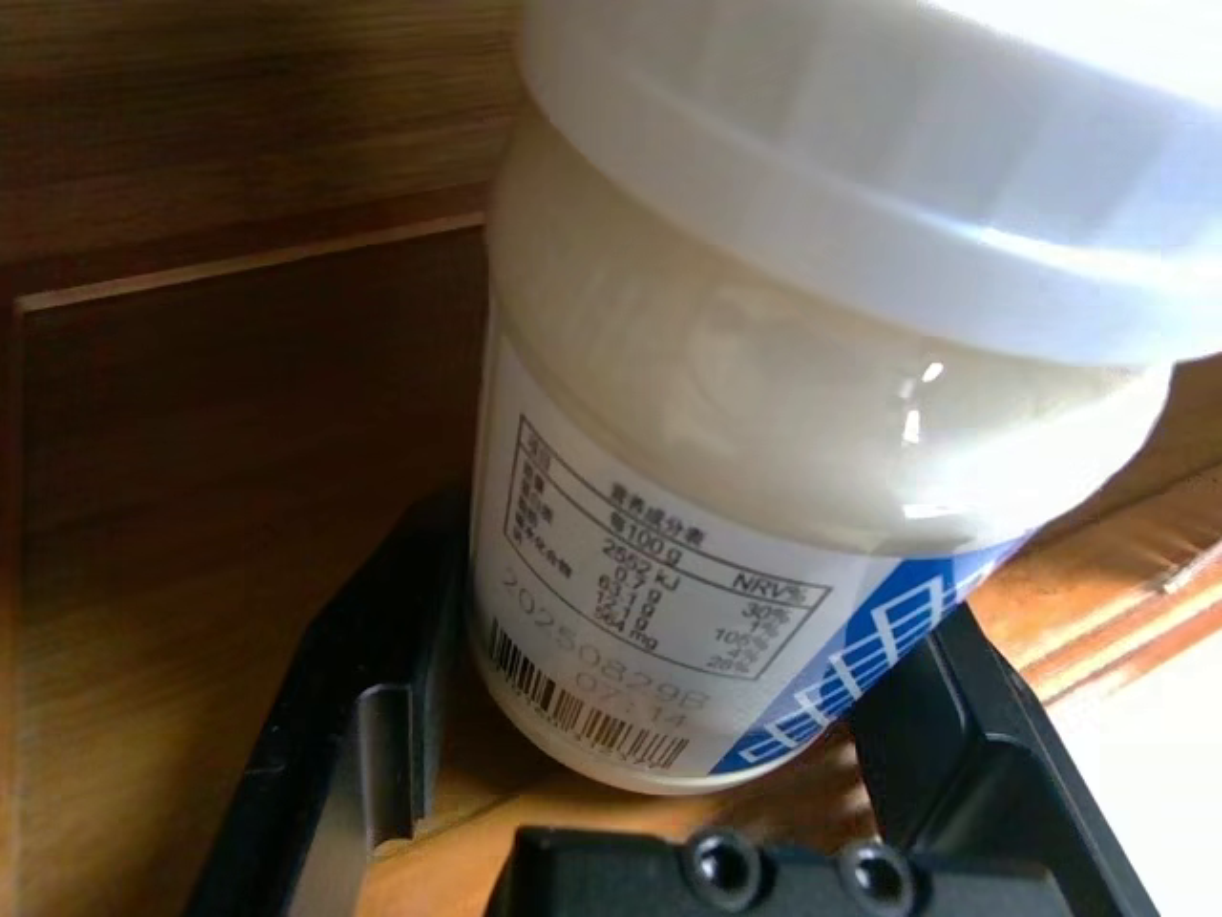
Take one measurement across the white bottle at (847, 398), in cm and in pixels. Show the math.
Physical size ≈ 5.5 cm
Edge pixels: (485, 384), (1157, 411)
Apparent size = √((1157 − 485)² + (411 − 384)²) = 673 px
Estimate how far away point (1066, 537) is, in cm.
13.2
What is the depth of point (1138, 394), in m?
0.057
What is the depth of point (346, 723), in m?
0.065
